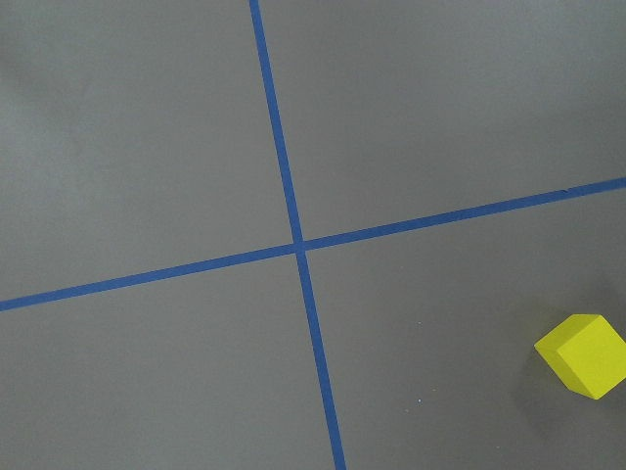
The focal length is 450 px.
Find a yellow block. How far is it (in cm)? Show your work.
Position in the image: (583, 350)
Endpoints: (559, 378), (615, 332)
Span in the image = sqrt((615 - 559)^2 + (378 - 332)^2) = 72 px
True span: about 6.3 cm
Depth = focal length * true span / span in the image = 450 * 6.3 / 72 = 39.4 cm
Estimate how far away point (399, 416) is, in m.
0.43
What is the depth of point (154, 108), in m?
0.48
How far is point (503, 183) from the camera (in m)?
0.45
